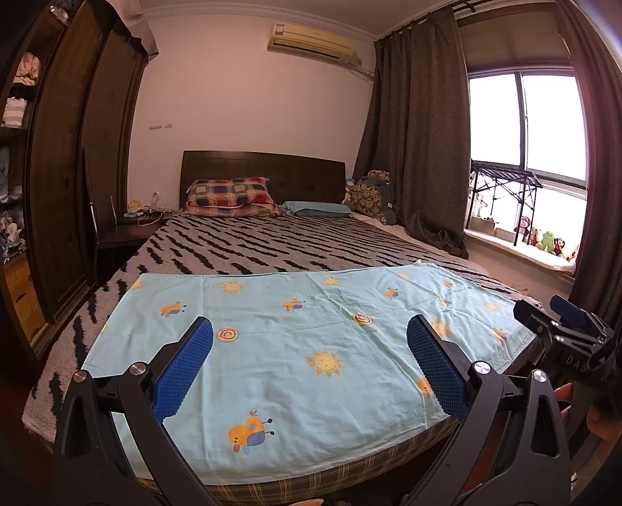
camera proximity point (135, 130) vs the blue sheet seen at (295, 350) - The blue sheet seen at (295, 350).
camera proximity point (325, 172) vs point (356, 319) - Point (356, 319).
camera proximity point (241, 211) vs point (339, 339) - Point (339, 339).
point (336, 57) depth from viewpoint - 1.72 metres.
